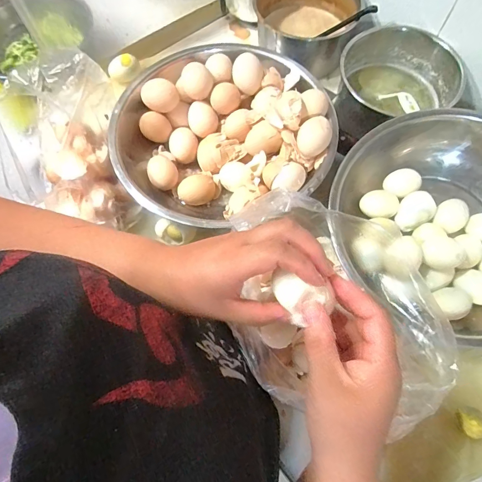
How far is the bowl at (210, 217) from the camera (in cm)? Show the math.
Endpoints: (107, 137), (338, 135)
Real size ≈ 32.9 cm
Apparent size = sqrt((338 - 107)^2 + (137 - 135)^2) = 231 px
Focal length ≈ 360 px
Depth = focal length * real size / apparent size = 360 * 32.9 / 231 = 51.3 cm
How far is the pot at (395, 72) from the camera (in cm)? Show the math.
Endpoints: (338, 92), (463, 91)
Real size ≈ 19.4 cm
Apparent size = sqrt((463 - 338)^2 + (92 - 91)^2) = 125 px
Depth = focal length * real size / apparent size = 360 * 19.4 / 125 = 55.9 cm
